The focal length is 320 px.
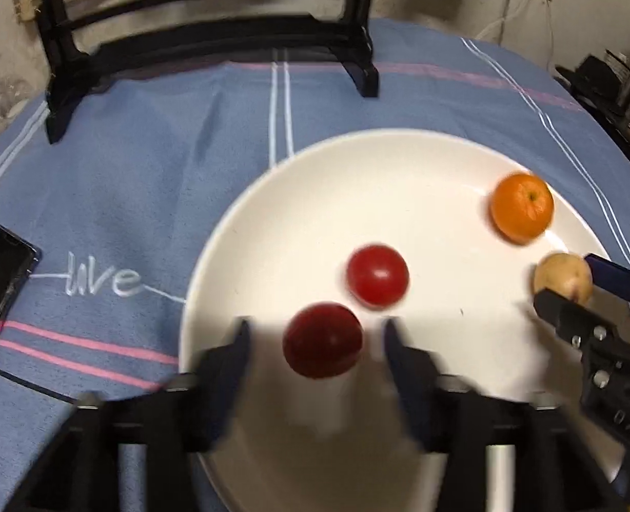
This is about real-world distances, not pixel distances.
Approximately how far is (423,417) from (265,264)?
0.102m

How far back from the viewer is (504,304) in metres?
0.157

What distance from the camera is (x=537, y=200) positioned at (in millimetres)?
154

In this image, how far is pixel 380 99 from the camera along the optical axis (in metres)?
0.279

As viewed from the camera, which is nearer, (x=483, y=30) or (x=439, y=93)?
(x=439, y=93)

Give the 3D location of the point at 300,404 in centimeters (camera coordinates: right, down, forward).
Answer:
(-0.6, 6.4, 12.5)

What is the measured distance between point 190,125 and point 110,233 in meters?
0.114

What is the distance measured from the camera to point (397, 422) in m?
0.123

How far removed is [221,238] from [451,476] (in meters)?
0.122

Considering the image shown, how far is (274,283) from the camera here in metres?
0.148

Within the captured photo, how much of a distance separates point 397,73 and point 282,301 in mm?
294

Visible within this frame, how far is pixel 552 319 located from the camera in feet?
0.410

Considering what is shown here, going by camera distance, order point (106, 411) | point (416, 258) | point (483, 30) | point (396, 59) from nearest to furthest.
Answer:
point (106, 411)
point (416, 258)
point (396, 59)
point (483, 30)

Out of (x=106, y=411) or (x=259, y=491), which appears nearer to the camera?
(x=106, y=411)

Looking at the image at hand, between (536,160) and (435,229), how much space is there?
0.542 ft

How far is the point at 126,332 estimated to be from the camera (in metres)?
0.129

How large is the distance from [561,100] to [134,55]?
1.875ft

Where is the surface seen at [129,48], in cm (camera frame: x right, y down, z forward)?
(-20.1, -22.0, 24.1)

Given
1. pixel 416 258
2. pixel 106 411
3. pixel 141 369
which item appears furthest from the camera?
pixel 416 258

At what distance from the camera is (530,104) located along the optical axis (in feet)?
0.963

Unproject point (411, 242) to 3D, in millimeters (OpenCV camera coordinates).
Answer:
(54, -8, 173)

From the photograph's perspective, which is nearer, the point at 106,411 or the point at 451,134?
the point at 106,411

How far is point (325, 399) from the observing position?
12.7cm
